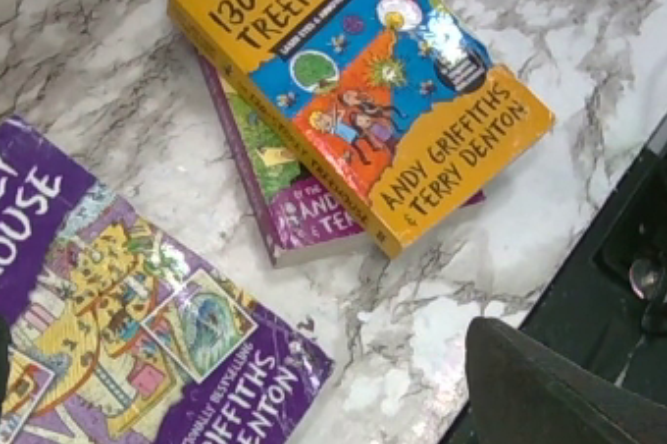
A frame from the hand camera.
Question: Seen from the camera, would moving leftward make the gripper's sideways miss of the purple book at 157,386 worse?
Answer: no

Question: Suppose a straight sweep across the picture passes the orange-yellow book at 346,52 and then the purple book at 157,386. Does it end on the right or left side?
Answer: left

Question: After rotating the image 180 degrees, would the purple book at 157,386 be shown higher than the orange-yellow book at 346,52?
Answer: yes

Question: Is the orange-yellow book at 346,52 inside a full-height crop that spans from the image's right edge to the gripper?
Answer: yes

